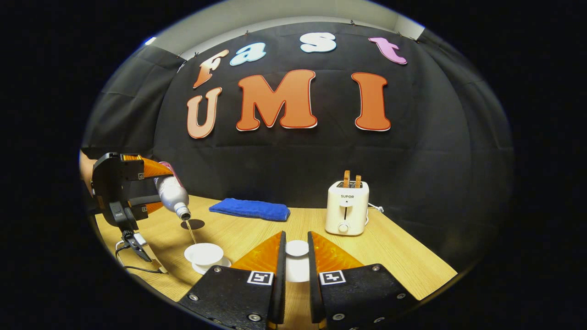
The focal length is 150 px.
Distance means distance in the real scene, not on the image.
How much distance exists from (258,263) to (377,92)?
722 mm

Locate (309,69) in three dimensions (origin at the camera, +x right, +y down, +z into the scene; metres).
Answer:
(0.065, -0.497, 0.511)

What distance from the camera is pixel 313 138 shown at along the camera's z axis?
583 mm

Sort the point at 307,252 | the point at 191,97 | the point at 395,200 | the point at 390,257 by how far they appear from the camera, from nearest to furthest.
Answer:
the point at 307,252 → the point at 390,257 → the point at 395,200 → the point at 191,97

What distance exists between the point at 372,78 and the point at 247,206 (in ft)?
2.87

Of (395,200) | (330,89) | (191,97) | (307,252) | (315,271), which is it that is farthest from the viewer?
(191,97)

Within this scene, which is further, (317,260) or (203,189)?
(203,189)

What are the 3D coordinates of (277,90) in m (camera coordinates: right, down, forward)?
(-0.076, -0.387, 0.556)

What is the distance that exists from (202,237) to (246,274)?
42.9cm

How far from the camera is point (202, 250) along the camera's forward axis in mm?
203

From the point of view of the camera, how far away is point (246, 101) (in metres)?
0.59

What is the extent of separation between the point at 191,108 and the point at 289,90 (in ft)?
2.11

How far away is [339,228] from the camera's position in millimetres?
377

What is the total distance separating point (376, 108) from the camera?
0.51 m

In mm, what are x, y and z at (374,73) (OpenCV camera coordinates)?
(365, -494, 462)

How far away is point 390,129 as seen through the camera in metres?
0.52

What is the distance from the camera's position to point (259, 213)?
1.829 feet

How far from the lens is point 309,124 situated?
571 millimetres

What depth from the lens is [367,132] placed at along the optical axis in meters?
0.54

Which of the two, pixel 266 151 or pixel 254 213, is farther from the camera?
pixel 266 151

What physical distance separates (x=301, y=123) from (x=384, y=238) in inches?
21.79

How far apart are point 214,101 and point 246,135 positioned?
1.058 feet

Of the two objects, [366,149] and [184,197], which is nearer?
[184,197]
